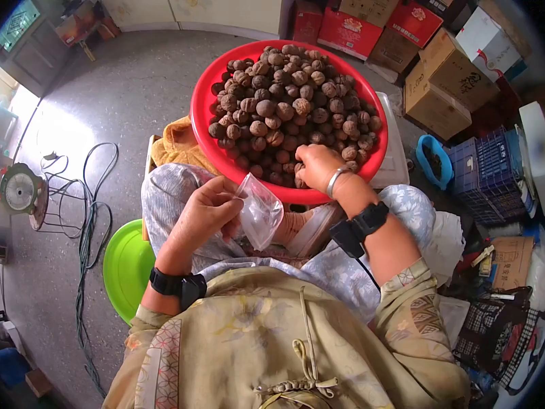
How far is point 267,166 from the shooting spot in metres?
0.47

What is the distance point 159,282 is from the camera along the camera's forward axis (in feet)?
0.89

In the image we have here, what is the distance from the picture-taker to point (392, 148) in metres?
0.64

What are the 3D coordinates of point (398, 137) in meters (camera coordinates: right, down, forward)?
(0.452, -0.241, 0.630)

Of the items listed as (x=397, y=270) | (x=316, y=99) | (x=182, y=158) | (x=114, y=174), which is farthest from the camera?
(x=114, y=174)

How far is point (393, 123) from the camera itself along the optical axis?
642 millimetres

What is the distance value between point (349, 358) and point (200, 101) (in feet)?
1.79

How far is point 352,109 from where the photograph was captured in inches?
17.41

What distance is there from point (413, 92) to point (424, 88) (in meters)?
0.15

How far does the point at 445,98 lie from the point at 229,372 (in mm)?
1349

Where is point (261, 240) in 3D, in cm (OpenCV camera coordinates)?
(-1.5, 5.2, 30.3)

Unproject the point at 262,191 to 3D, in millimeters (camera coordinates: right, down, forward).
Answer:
(-16, -21, 337)

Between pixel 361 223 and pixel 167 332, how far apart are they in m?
0.31

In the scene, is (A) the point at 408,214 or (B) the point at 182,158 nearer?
(A) the point at 408,214

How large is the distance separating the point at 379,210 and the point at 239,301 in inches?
9.57

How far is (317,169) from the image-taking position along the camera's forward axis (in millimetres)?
347

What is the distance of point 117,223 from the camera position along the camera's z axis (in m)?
0.87

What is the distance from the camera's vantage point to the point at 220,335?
0.680 feet

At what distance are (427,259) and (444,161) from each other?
2.694ft

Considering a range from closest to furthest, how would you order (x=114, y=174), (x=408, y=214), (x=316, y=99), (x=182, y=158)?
(x=408, y=214) → (x=316, y=99) → (x=182, y=158) → (x=114, y=174)

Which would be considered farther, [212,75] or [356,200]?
[212,75]

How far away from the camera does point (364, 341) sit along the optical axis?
0.22 metres

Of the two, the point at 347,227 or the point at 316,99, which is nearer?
the point at 347,227
